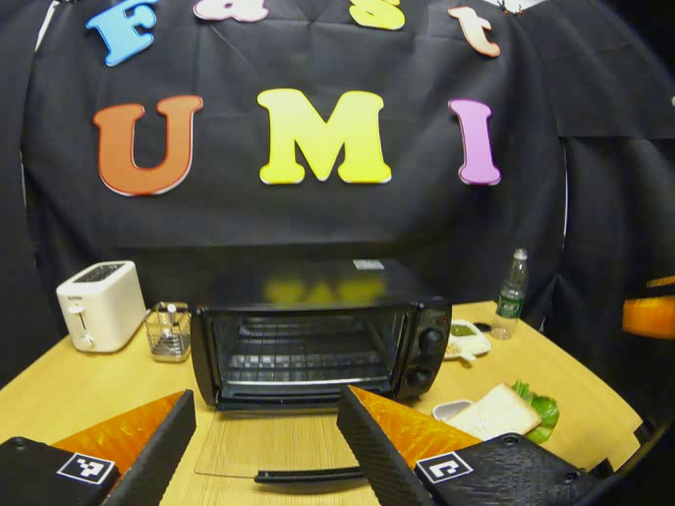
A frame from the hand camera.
nearer of the point at 262,372 and the bottle at 511,292 = the point at 262,372
the point at 43,263 → the bottle at 511,292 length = 114.6 centimeters
real distance the point at 262,372 to the point at 125,328 = 30.8 centimeters
sensor-to-point at 269,160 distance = 69.3 centimeters
measured distance the point at 87,223 to the point at 243,295 = 57.4 centimeters
d(the point at 269,160, the point at 240,244) = 23.4 centimeters
the point at 87,223 range from camera = 59.6 centimeters
